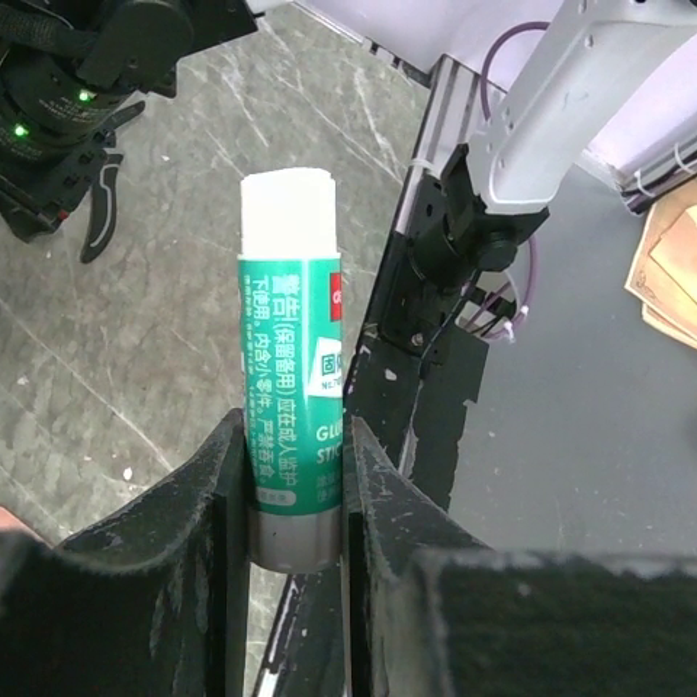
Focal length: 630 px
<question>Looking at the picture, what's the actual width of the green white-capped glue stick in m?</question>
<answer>0.018 metres</answer>
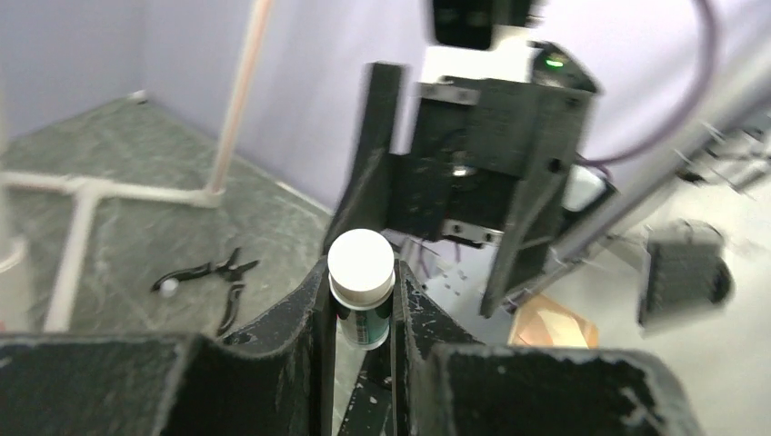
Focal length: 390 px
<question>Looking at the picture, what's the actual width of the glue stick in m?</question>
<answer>0.018 metres</answer>
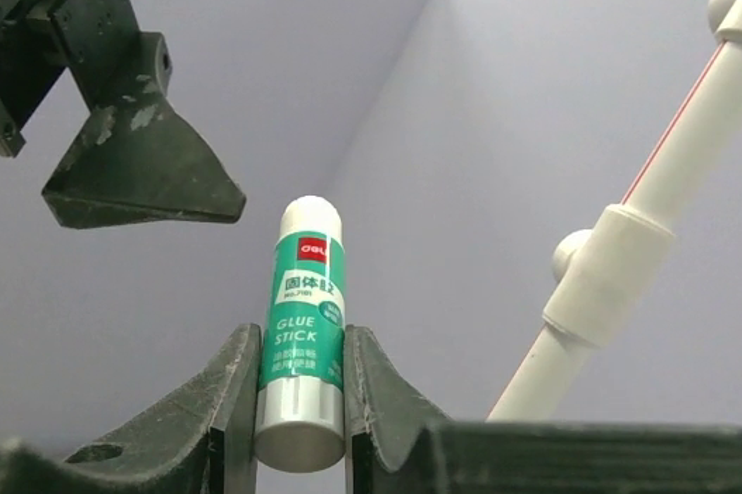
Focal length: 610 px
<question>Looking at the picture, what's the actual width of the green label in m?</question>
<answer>0.018 metres</answer>
